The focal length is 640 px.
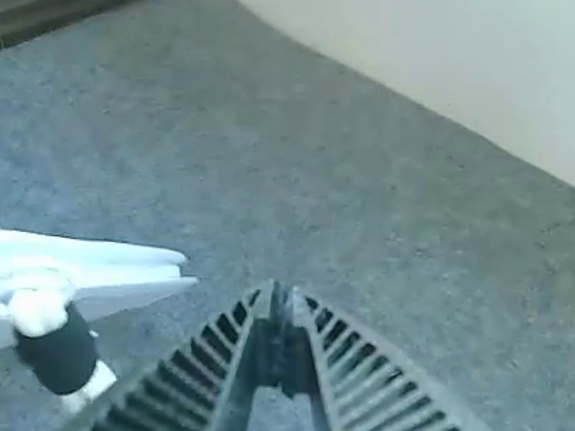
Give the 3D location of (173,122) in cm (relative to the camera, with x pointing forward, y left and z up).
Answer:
(49.7, 8.7, 7.1)

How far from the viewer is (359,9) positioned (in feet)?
1.635

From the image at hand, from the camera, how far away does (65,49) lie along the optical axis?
1.872 feet

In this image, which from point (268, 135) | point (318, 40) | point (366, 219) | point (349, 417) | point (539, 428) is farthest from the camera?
point (318, 40)

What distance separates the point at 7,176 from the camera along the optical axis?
45.9 cm

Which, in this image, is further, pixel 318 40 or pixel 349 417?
pixel 318 40

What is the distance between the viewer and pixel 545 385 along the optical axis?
33.9 cm

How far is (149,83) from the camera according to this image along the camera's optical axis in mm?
533

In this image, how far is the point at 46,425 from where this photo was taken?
33.4cm

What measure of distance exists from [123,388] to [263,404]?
250 millimetres

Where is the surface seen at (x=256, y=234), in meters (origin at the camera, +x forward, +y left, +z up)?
(0.418, 0.020, -0.012)

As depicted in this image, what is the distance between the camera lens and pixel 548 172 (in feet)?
1.474

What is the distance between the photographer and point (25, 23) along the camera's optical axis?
0.636 m

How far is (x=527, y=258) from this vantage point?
39.8 cm

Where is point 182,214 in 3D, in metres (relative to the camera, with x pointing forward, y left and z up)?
(0.431, 0.069, 0.001)

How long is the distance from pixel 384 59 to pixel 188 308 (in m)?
0.258

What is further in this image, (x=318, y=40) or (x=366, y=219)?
(x=318, y=40)

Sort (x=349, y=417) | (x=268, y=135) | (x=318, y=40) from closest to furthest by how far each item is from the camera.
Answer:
(x=349, y=417) → (x=268, y=135) → (x=318, y=40)

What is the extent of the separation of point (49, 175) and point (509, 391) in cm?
32.8

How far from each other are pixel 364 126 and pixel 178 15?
0.767ft

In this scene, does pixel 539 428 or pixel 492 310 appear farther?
pixel 492 310

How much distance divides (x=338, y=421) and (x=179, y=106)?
442mm

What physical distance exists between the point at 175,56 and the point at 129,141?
0.114 meters
